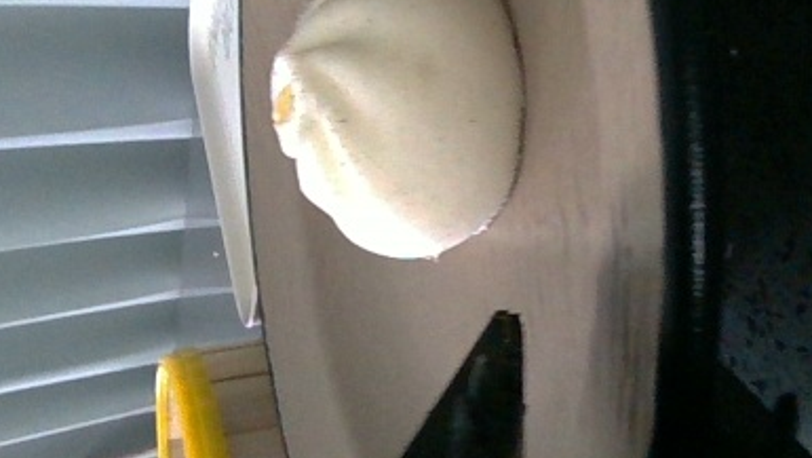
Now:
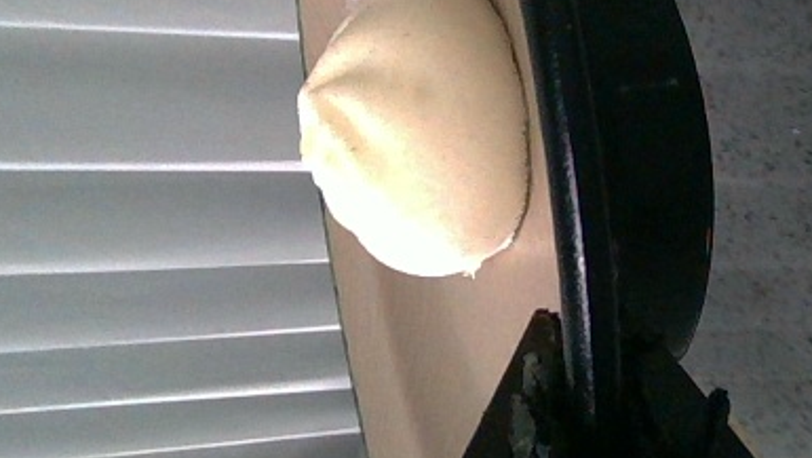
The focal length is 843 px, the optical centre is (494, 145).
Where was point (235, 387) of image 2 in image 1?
[15, 379]
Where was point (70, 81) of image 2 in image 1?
out of view
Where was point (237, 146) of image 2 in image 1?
out of view
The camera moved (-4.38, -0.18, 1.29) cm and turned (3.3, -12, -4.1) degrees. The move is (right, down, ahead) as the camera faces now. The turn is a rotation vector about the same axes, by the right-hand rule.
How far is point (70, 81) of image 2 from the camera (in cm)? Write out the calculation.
In image 1: out of view, so can't triangulate
Depth by eye ≈ 68.1 cm
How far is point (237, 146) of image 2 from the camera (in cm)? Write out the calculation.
In image 1: out of view, so can't triangulate
Depth by eye ≈ 73.3 cm
